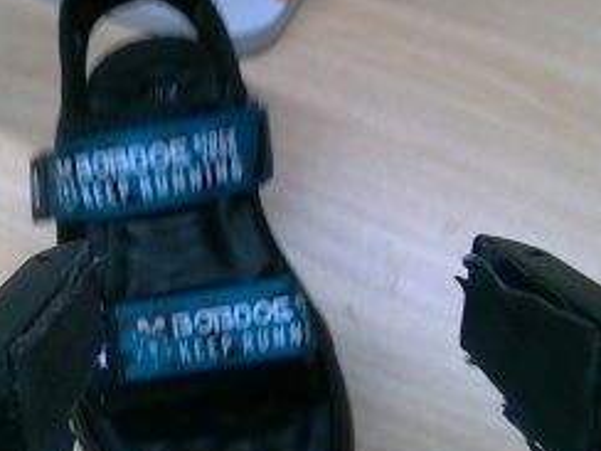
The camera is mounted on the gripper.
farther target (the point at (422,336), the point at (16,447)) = point at (422,336)
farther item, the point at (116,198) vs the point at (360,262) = point at (360,262)
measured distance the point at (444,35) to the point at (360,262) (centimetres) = 12.6
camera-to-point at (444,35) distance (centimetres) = 26.2
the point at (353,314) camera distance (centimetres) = 19.7
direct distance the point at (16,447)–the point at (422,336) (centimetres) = 15.5
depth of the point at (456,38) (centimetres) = 26.2
